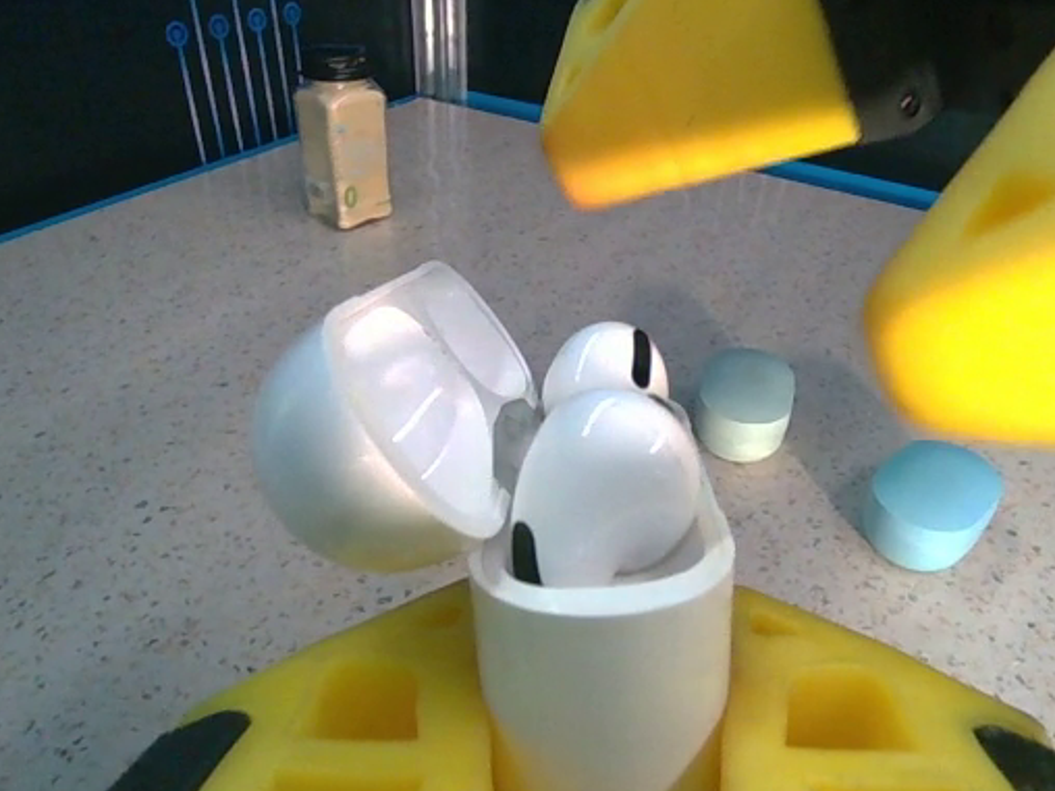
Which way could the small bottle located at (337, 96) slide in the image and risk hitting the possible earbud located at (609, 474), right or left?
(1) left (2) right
(2) right
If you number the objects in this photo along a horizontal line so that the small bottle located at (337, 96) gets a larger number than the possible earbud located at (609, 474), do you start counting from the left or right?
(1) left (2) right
(2) right
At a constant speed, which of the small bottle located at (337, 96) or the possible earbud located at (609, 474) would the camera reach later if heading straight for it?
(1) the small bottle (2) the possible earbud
(1) the small bottle
